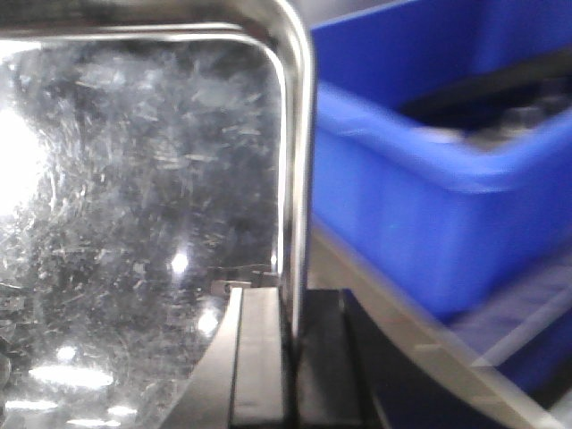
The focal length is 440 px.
Question: Okay, the surface at <298, 198> versus the silver tray @ <133, 206>: which one's closer to the camera?
Answer: The surface at <298, 198>

Question: distance from the silver tray @ <133, 206> to the surface at <239, 184>? [mm]
Answer: 39 mm

Question: Range to the surface at <82, 315>? [mm]
Answer: 160 mm

Question: What's the depth to the surface at <239, 184>? [mm]
Answer: 156 mm

Question: Give me the depth of the surface at <148, 162>. [mm]
Answer: 159 mm

Question: How much distance separates the camera from the surface at <37, 377>? [mm]
Answer: 157 mm

Question: Estimate the true distance between the surface at <126, 256> and the surface at <148, 162>. [mm]
Answer: 35 mm

